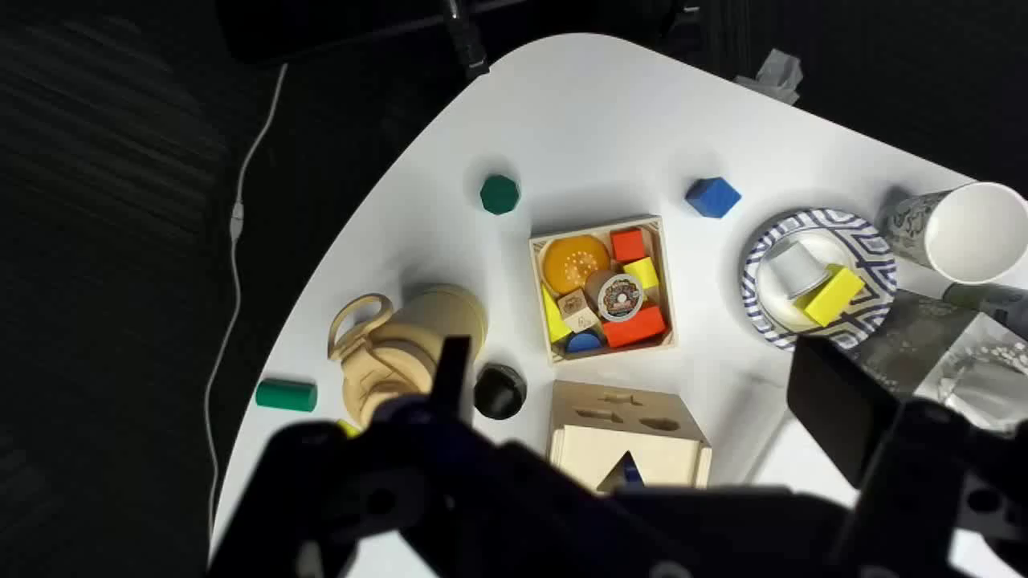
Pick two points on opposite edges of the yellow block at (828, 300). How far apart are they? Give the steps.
Physical span ≈ 6.2 cm
Endpoints: (812, 320), (853, 270)
Span in pixels = √((853 − 812)² + (320 − 270)²) = 65 px
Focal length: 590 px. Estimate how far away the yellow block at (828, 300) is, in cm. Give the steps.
Depth = focal length × physical span / span in pixels = 590 × 6.2 / 65 = 56.3 cm
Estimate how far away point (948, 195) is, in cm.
50.9
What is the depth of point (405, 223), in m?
0.610
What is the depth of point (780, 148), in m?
0.582
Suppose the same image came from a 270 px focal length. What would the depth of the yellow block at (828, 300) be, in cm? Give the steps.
Depth = focal length × physical span / span in pixels = 270 × 6.2 / 65 = 25.8 cm
